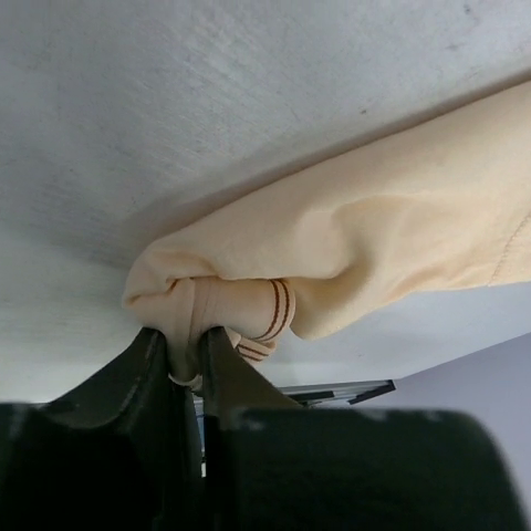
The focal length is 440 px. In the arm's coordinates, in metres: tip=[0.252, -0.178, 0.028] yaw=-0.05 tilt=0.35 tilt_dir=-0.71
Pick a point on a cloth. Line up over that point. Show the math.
Cloth: pixel (448, 204)
Spot straight below the gripper: (178, 276)
Gap right in the picture: about 0.079 m
Gap up in the picture: about 0.037 m
Picture right, in the arm's axes = (cos(yaw), sin(yaw)) = (cos(-0.05), sin(-0.05)) = (0.999, -0.050)
Picture up, in the arm's axes = (-sin(yaw), cos(yaw)) = (0.050, 0.999)
Move = gap right * picture right + gap up * picture up = 0.079 * (0.999, -0.050) + 0.037 * (0.050, 0.999) = (0.081, 0.033) m
New position = tip + move = (0.252, -0.178) + (0.081, 0.033) = (0.333, -0.145) m
Length of the move = sqrt(0.081^2 + 0.033^2) = 0.087 m
Lined up before moving (within 0.02 m)? 0.087 >= 0.02, so no
